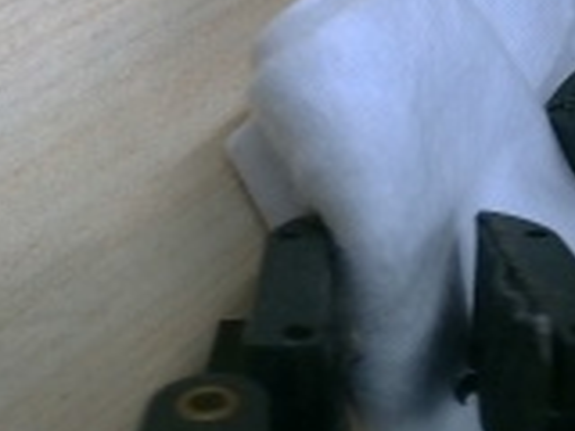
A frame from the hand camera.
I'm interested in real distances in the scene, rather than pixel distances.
Question: Please compute the straight-line distance between the point at (332, 314) and the point at (382, 339).
Answer: They're about 0.4 inches apart.

Question: Could you figure out which of the point at (540, 210) and the point at (350, 34) is farther away?
Answer: Probably the point at (540, 210).

Question: Give the depth of the point at (271, 299) relative to the camera.
Answer: Roughly 3.0 inches from the viewpoint.

